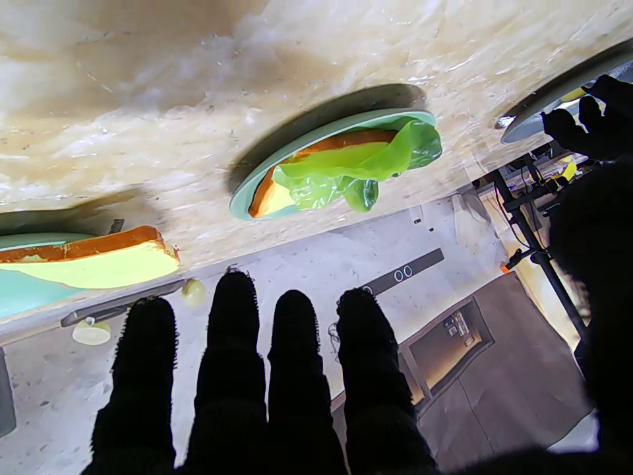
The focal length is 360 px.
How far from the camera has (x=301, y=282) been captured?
744mm

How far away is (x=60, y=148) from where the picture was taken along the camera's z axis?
0.546ft

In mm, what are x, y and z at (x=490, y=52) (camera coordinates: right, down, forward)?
(122, -129, 250)

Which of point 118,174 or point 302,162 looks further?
point 302,162

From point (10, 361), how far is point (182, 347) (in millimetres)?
211

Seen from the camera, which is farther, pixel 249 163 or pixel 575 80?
pixel 575 80

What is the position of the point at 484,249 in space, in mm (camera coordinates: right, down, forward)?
(540, 39, 1155)

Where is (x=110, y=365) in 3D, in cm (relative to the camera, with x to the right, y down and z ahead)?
(-28.4, 17.7, 49.5)

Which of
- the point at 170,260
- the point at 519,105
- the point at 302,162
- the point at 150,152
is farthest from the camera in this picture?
the point at 519,105

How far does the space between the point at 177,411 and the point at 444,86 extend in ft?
1.809

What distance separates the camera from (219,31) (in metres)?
0.137

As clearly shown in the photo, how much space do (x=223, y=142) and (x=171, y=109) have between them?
52 millimetres

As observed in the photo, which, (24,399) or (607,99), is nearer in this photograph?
(607,99)

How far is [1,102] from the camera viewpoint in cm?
12.8

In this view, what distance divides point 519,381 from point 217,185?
1.065m

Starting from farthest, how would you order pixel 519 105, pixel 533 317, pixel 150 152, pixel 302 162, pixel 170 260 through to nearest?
pixel 533 317 → pixel 519 105 → pixel 170 260 → pixel 302 162 → pixel 150 152

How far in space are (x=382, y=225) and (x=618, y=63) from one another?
0.612 m

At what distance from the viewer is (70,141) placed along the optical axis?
164 millimetres

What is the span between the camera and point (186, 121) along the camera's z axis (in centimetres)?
18.5

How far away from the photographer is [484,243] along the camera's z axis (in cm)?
116.3

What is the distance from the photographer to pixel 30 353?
17.58 inches

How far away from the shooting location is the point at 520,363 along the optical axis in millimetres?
1030

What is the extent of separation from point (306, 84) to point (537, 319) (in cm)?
124.3
